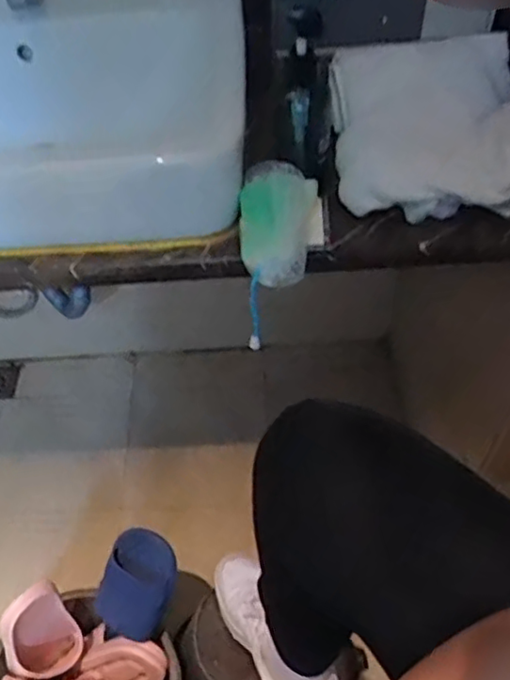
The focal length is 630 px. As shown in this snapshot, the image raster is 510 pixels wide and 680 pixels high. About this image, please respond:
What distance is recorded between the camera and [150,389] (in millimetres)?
1343

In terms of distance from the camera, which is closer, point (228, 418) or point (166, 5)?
point (166, 5)

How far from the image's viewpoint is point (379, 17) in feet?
2.476

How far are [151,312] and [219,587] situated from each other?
721 millimetres

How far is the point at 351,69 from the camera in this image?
0.813 metres

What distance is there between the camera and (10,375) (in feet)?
4.656

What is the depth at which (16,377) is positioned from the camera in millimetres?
1424

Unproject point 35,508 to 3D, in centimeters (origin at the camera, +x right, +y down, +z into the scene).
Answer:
(-41.7, 31.9, 114.7)

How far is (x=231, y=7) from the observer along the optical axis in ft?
2.505

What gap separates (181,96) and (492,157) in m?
0.350

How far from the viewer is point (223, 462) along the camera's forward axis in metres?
1.287

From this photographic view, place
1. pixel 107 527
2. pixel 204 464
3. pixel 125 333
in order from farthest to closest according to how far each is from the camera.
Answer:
pixel 125 333, pixel 204 464, pixel 107 527

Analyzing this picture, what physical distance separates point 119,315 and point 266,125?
0.841m

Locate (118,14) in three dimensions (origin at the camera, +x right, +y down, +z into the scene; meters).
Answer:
(-0.167, -0.386, 0.811)

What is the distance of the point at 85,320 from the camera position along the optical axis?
145.8cm

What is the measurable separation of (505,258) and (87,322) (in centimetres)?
100.4

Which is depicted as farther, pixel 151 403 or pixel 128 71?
pixel 151 403

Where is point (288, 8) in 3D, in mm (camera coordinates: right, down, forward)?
(35, -369, 774)

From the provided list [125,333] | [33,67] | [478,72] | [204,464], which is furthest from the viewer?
[125,333]

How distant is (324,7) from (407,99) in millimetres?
138

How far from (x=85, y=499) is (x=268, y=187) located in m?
0.776

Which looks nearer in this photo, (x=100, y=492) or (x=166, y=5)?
(x=166, y=5)

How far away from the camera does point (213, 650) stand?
0.826 metres
